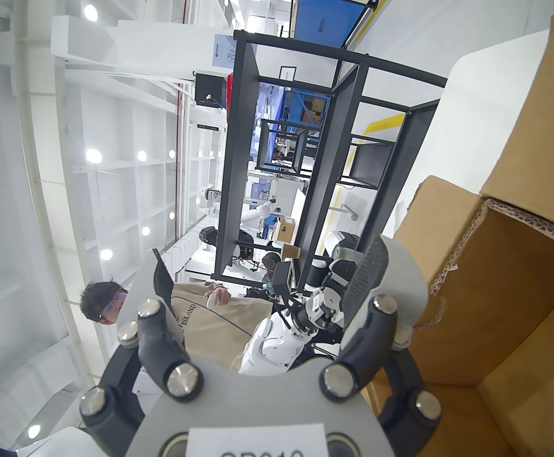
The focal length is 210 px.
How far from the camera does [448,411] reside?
8.75 inches

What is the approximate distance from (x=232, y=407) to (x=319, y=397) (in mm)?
27

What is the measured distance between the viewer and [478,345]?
8.21 inches

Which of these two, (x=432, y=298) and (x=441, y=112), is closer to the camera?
(x=432, y=298)

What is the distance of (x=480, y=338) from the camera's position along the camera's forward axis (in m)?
0.203

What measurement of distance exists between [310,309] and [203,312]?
2.289ft

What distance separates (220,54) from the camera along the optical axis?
300.9cm

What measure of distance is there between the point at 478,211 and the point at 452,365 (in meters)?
0.194

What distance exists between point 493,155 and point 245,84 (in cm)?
63.3

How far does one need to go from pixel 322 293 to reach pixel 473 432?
0.833 feet

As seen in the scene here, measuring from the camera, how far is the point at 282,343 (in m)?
0.440

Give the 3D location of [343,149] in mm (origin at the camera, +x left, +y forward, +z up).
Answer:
(-203, 595, 228)

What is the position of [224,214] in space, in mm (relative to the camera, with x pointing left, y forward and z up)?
(158, 694, 46)

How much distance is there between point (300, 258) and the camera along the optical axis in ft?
3.065

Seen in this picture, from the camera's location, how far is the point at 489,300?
17.8 centimetres

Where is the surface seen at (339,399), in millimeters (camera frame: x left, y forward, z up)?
(-21, 63, -52)

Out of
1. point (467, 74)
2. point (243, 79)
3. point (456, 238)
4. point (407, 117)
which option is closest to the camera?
point (456, 238)

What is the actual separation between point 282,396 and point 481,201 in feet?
0.583

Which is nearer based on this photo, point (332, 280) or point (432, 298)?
point (432, 298)

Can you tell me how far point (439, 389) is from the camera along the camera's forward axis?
24.3cm

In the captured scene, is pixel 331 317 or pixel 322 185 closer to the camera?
pixel 331 317

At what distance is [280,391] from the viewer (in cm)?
6.6

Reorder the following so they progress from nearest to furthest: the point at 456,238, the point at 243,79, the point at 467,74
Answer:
the point at 456,238 < the point at 467,74 < the point at 243,79
